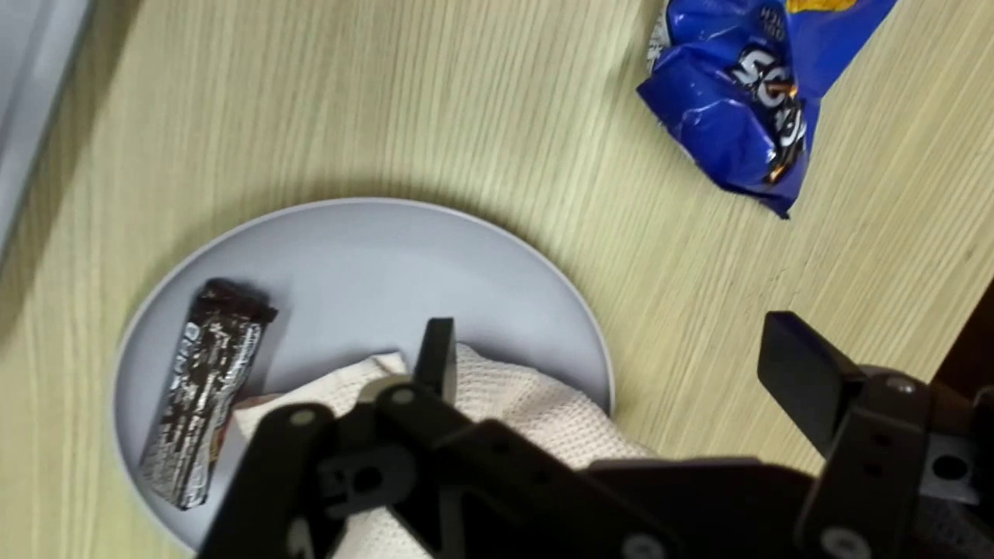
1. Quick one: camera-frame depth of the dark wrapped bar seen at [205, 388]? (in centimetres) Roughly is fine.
27 centimetres
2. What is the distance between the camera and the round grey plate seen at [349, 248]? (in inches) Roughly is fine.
11 inches
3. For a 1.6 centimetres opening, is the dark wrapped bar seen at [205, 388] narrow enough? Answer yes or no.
no
